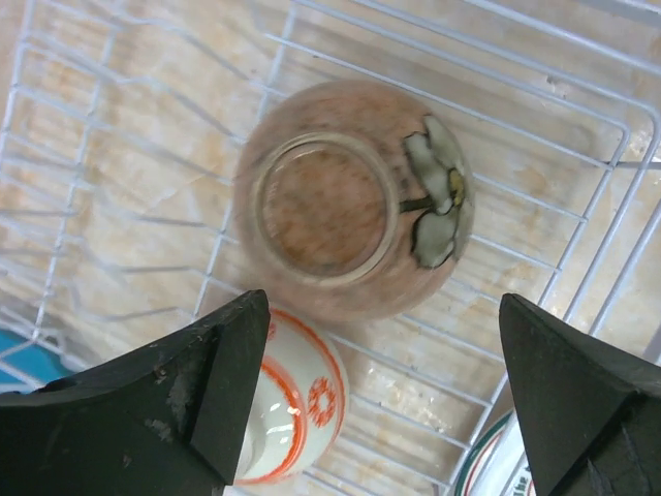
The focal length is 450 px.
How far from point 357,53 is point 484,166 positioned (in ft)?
0.336

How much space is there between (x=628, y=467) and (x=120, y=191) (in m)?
0.337

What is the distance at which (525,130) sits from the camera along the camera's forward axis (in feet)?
0.806

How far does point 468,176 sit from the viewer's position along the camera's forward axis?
210 mm

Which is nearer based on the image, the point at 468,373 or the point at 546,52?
the point at 546,52

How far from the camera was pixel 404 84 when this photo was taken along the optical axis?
262mm

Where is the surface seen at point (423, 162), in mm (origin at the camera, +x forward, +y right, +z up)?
(188, 40, 37)

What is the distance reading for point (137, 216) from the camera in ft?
1.082

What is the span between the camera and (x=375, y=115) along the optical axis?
0.191 m

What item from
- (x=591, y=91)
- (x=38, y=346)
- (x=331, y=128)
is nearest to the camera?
(x=331, y=128)

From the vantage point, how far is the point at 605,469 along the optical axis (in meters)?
0.074

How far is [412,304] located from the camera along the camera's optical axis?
0.703 feet

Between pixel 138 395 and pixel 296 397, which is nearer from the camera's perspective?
pixel 138 395

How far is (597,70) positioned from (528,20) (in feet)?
0.156

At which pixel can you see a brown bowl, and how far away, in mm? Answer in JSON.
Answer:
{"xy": [353, 212], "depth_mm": 190}

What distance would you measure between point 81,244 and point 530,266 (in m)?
0.316

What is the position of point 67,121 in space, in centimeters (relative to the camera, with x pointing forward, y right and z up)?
(33.4, -18.3, 8.9)

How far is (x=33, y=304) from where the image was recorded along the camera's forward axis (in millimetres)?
370

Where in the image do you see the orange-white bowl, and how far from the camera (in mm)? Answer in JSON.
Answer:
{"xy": [291, 408], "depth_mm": 238}
